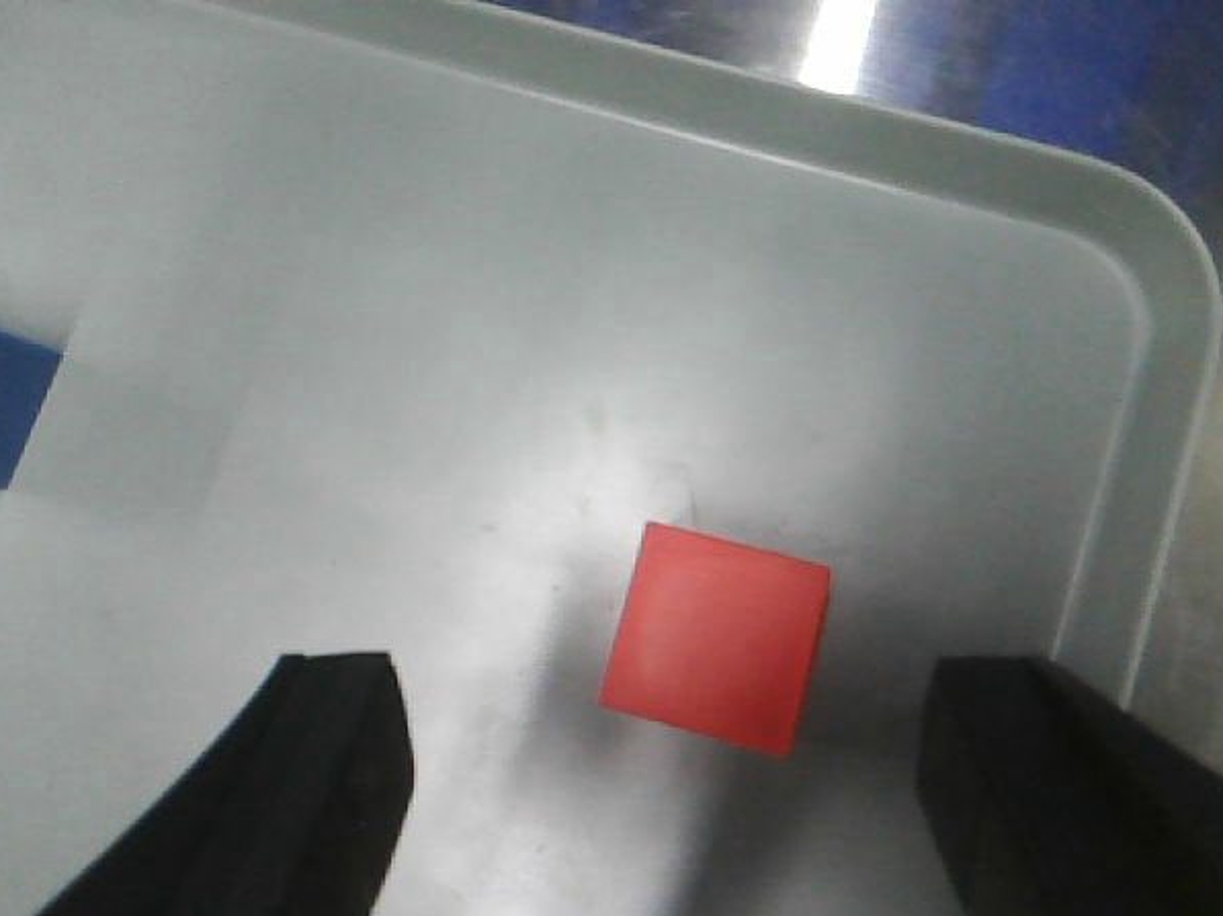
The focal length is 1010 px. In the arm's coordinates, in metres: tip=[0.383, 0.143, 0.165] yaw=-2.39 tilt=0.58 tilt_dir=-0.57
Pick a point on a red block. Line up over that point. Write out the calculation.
Red block: at (713, 654)
Going straight down, the gripper lands at: (696, 693)
Error right in the picture ≈ 0.003 m
Error up in the picture ≈ 0.006 m
Picture right, in the arm's axes = (cos(yaw), sin(yaw)) = (cos(-2.39), sin(-2.39)) = (-0.731, -0.683)
Picture up, in the arm's axes = (-sin(yaw), cos(yaw)) = (0.683, -0.731)
Move = error right × picture right + error up × picture up = 0.003 × (-0.731, -0.683) + 0.006 × (0.683, -0.731) = (0.002, -0.006) m
Goal = tip + move = (0.383, 0.143) + (0.002, -0.006) = (0.385, 0.137) m
Length of the move = √(0.002² + (-0.006)²) = 0.006 m
Lined up already (within 0.02 m)? 0.006 < 0.02, so yes
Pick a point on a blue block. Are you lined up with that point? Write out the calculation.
Blue block: at (21, 363)
Going straight down, the gripper lands at: (696, 693)
Error right in the picture ≈ -0.169 m
Error up in the picture ≈ 0.074 m
Picture right, in the arm's axes = (cos(yaw), sin(yaw)) = (cos(-2.39), sin(-2.39)) = (-0.731, -0.683)
Picture up, in the arm's axes = (-sin(yaw), cos(yaw)) = (0.683, -0.731)
Move = error right × picture right + error up × picture up = -0.169 × (-0.731, -0.683) + 0.074 × (0.683, -0.731) = (0.174, 0.061) m
Goal = tip + move = (0.383, 0.143) + (0.174, 0.061) = (0.557, 0.204) m
Length of the move = √(0.174² + 0.061²) = 0.184 m
Lined up (within 0.02 m)? 0.184 ≥ 0.02, so no
